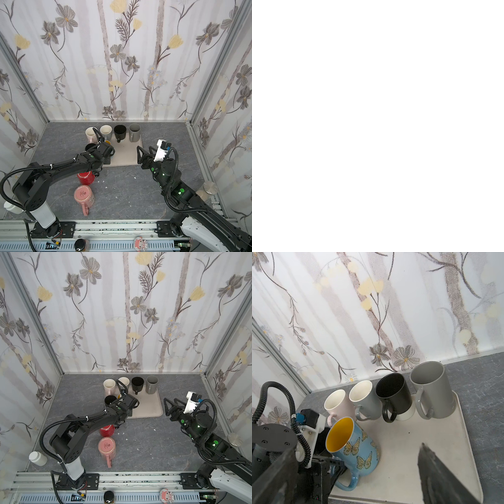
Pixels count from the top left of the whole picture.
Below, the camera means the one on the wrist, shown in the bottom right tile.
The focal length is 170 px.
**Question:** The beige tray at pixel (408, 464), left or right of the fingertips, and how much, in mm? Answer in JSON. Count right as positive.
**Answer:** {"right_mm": 123}

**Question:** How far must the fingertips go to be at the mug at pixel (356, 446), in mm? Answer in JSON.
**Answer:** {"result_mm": 299}

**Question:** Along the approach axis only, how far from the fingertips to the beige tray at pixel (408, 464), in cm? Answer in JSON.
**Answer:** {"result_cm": 18}

